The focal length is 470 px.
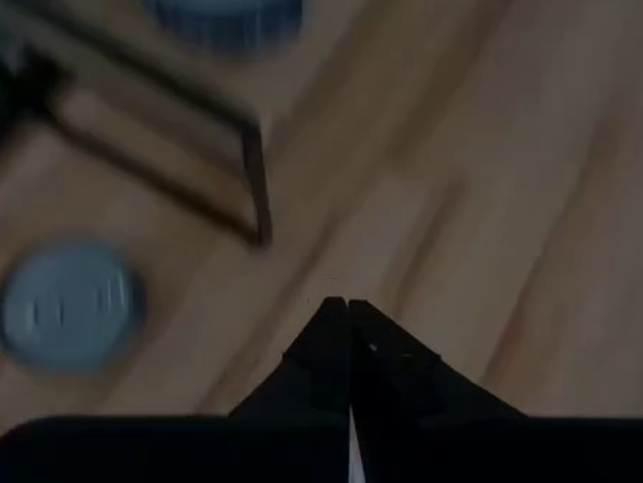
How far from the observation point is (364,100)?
37.4 cm

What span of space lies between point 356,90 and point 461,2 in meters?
0.13

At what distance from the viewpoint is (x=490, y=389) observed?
32.2cm

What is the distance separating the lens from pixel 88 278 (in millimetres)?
292

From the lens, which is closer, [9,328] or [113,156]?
[9,328]

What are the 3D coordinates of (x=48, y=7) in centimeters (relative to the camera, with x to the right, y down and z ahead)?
(-10.4, -8.9, 17.4)

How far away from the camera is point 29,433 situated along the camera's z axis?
0.03 m

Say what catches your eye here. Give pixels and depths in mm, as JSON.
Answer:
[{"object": "can", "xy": [68, 302], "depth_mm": 287}]

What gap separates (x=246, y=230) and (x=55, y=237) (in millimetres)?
136

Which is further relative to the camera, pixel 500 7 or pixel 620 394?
pixel 500 7

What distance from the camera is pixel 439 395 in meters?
0.06

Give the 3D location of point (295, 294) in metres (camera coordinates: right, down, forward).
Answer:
(-0.019, 0.037, 0.330)

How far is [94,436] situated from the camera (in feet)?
0.11

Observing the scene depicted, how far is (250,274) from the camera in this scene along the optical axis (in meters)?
0.33

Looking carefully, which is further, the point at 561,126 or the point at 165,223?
the point at 561,126

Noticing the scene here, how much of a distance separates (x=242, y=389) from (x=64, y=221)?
0.577 ft

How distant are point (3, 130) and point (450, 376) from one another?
39.5cm

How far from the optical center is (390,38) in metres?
0.39
